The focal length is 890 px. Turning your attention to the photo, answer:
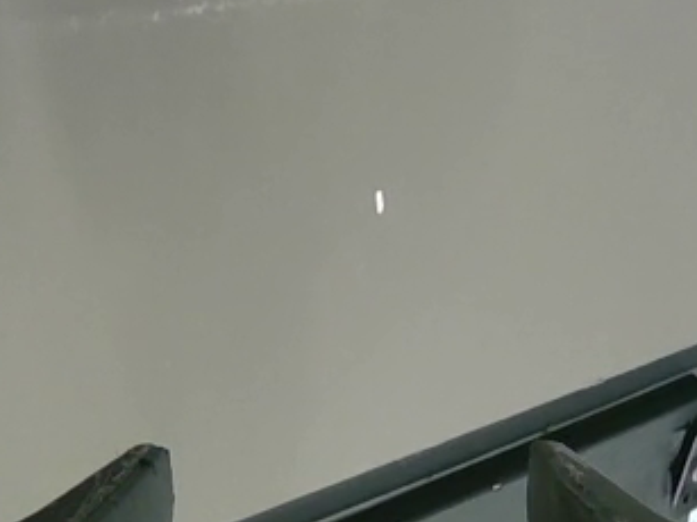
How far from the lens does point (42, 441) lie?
0.26m

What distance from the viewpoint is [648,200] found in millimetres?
358

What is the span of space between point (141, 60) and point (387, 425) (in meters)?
0.17

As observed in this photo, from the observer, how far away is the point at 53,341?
0.24 m

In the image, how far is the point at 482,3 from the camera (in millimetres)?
270

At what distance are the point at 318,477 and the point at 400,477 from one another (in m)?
0.05

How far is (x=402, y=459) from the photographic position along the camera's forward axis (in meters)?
0.35

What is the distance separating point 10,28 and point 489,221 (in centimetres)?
17.2

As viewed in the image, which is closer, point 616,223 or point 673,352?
point 616,223

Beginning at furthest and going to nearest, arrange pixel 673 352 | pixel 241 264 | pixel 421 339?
pixel 673 352
pixel 421 339
pixel 241 264

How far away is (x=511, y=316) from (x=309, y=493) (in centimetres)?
10.4

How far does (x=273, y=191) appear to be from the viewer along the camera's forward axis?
0.856 feet

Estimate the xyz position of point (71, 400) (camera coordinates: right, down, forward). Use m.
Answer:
(-0.081, 0.041, 0.256)

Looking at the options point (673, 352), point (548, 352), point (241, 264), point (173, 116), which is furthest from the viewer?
point (673, 352)

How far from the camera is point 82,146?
0.22 m

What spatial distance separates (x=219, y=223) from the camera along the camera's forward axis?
0.26m

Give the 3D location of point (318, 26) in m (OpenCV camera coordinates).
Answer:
(-0.008, -0.062, 0.244)

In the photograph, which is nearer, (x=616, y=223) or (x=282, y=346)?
(x=282, y=346)

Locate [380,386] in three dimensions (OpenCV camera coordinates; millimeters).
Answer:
(12, 47, 325)

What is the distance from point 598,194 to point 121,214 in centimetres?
18.5

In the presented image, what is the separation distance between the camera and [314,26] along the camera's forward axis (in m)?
0.24

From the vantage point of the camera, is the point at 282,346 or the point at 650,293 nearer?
the point at 282,346

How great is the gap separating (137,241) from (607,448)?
0.919 feet
